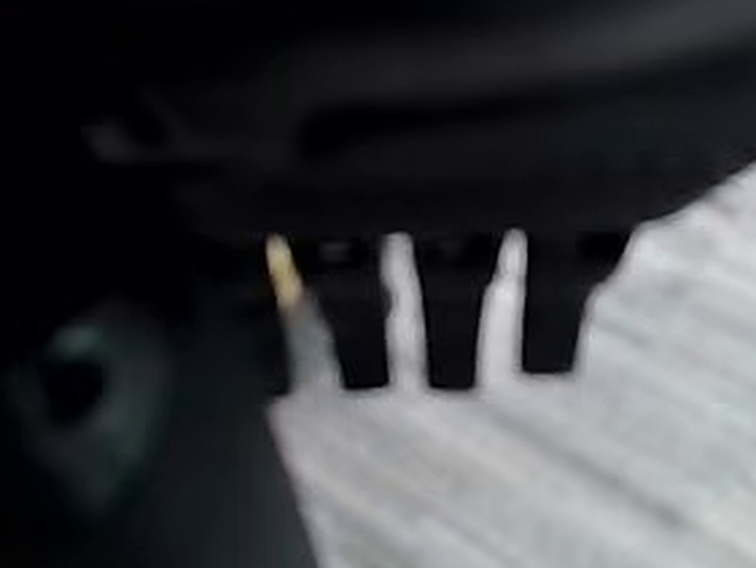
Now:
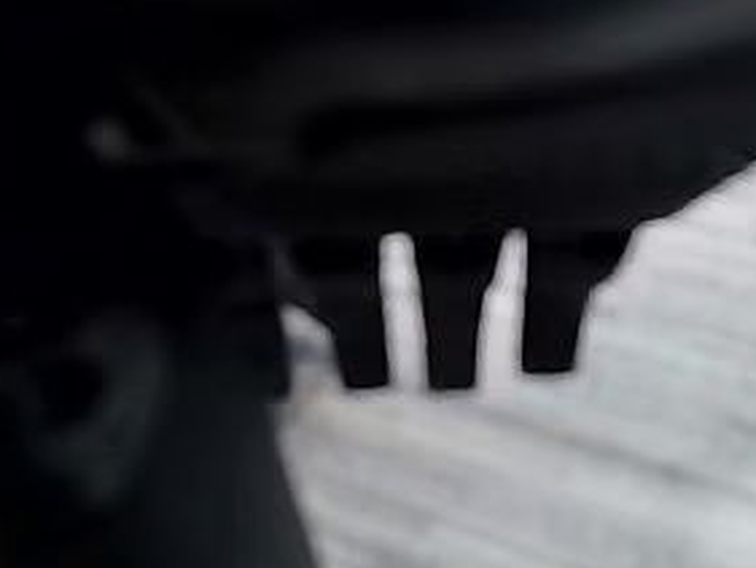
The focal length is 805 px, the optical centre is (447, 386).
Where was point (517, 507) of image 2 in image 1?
[508, 515]
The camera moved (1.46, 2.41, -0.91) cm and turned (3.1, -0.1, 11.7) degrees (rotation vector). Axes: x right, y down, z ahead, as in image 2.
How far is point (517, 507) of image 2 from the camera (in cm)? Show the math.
In image 1: (508, 515)
Lens distortion: small
With the camera's turn undone = (508, 515) rotated by (-3.1, 0.1, -11.7) degrees = (540, 544)
Disparity in y = 544 − 507 = 37 px
Pixels from centre = 544 − 386 = 158 px
Depth = (focal length × move down − pixels from centre × move ahead) / disparity = (805 × 2.41 − 158 × (-0.91)) / 37 = (1940.05 − (-143.78)) / 37 = 2083.83 / 37 = 56.3 cm
